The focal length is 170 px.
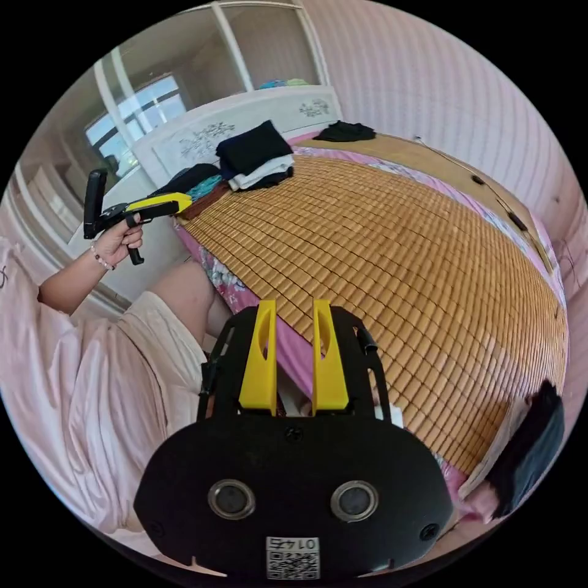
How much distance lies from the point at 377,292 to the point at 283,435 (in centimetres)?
33.6

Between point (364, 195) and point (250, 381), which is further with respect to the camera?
point (364, 195)

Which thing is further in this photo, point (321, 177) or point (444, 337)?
point (321, 177)

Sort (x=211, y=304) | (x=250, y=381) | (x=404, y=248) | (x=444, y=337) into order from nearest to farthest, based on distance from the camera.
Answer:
(x=250, y=381), (x=444, y=337), (x=404, y=248), (x=211, y=304)

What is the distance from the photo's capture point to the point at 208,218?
600 millimetres

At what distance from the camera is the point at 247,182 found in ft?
1.909

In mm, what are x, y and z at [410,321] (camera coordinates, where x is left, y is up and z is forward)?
(-222, -41, 284)

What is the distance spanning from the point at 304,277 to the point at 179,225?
67.2 cm

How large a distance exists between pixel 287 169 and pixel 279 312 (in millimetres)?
657

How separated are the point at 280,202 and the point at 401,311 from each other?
0.518 meters

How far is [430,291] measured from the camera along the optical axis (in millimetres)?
303

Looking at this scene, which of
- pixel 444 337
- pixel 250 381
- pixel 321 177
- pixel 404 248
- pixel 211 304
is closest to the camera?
pixel 250 381

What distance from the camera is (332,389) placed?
0.062 m

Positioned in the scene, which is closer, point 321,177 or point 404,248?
point 404,248

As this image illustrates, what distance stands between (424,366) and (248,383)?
31.9 cm

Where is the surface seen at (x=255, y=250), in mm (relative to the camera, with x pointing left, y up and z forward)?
(108, 134, 446)

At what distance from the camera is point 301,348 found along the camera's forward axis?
307 millimetres

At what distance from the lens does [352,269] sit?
0.364 meters

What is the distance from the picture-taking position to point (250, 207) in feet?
1.861

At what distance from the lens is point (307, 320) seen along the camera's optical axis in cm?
32.7

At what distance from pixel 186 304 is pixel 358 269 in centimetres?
42.8

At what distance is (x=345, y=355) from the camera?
7.5 cm

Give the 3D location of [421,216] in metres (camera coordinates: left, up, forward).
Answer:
(-0.403, 0.264, 0.419)
